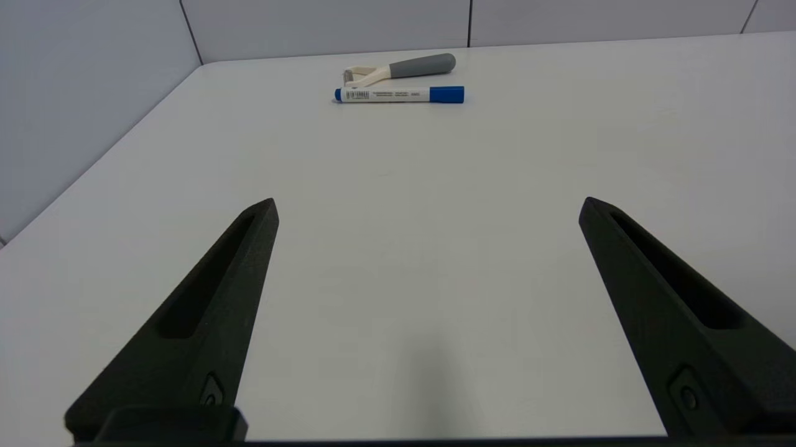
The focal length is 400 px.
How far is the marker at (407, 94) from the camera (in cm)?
45.3
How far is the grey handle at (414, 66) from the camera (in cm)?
50.3
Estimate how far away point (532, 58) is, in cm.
55.7
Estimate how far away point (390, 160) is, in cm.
36.3
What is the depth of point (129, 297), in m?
0.252
